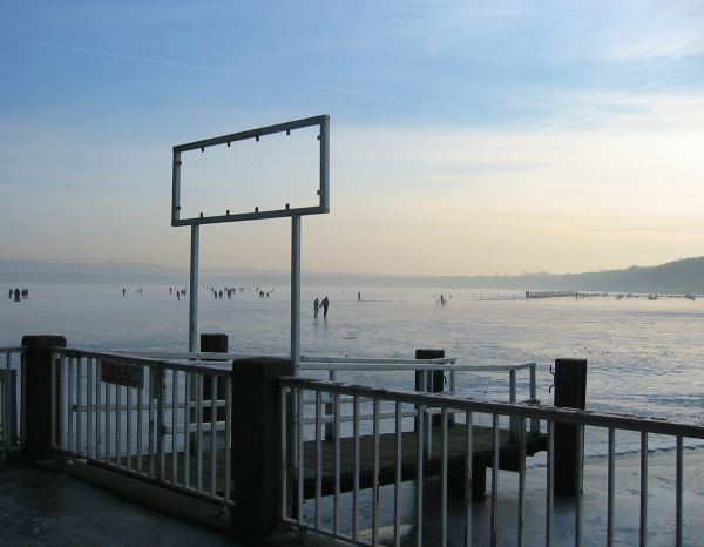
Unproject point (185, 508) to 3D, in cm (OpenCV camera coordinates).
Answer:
(-124, 175, 612)

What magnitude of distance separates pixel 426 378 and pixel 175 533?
16.8ft

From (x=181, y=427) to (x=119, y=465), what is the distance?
2.07ft

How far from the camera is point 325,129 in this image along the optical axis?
6.84 m

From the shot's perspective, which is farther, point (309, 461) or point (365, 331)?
point (365, 331)

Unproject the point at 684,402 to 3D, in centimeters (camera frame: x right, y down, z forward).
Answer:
(782, 302, 1931)

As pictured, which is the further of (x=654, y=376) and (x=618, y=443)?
(x=654, y=376)

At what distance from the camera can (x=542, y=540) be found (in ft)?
27.9

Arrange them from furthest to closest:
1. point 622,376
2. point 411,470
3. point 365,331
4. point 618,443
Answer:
1. point 365,331
2. point 622,376
3. point 618,443
4. point 411,470

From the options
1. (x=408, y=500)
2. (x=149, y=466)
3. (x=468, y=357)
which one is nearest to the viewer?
(x=149, y=466)

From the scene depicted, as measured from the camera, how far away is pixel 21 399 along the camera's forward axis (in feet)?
26.5

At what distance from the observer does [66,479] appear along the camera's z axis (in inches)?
282

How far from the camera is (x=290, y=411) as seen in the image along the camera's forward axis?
5617 mm

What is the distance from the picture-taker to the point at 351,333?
4325cm

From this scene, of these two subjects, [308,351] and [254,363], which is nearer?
[254,363]

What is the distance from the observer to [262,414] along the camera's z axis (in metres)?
5.52

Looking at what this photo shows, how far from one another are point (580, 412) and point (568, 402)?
6924mm

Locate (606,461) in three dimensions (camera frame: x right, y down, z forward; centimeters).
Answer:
(394, 292, 1273)

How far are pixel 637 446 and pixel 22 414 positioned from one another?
10.4m

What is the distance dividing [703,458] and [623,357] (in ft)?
60.8

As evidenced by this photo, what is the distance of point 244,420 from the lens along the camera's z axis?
5.59 m

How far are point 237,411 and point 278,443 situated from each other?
1.18ft

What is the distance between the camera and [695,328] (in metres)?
56.8
